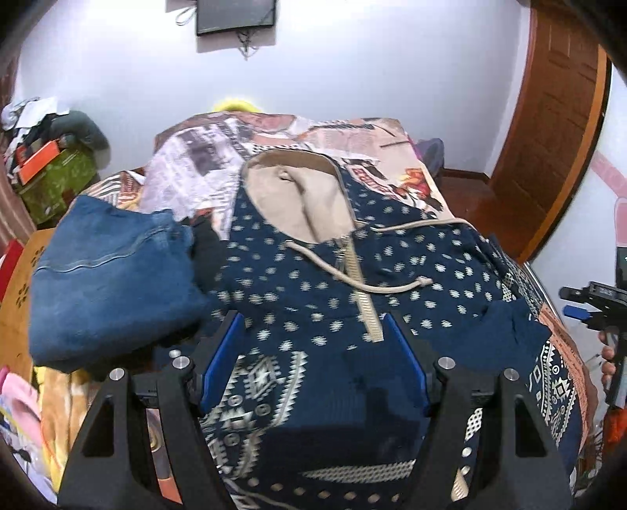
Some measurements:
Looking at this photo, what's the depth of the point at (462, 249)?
Around 263 mm
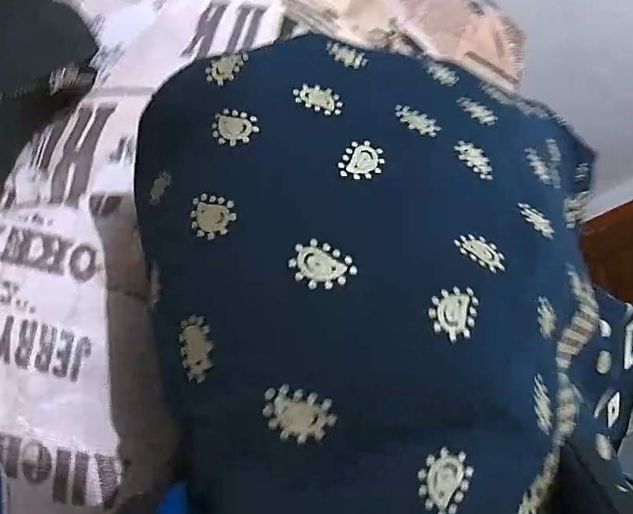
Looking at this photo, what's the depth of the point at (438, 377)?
Around 86 mm
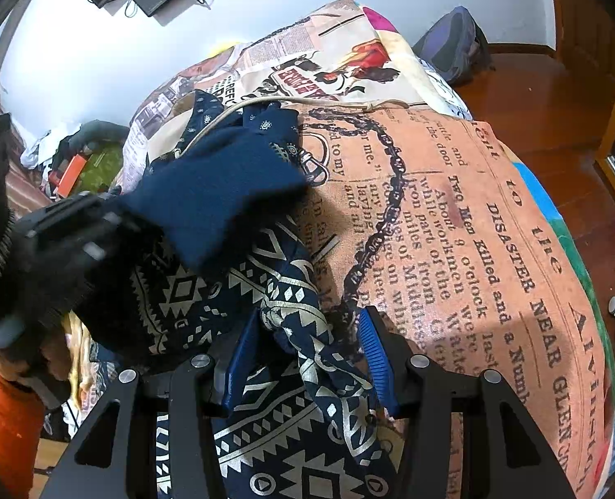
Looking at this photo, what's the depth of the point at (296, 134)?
Around 179 mm
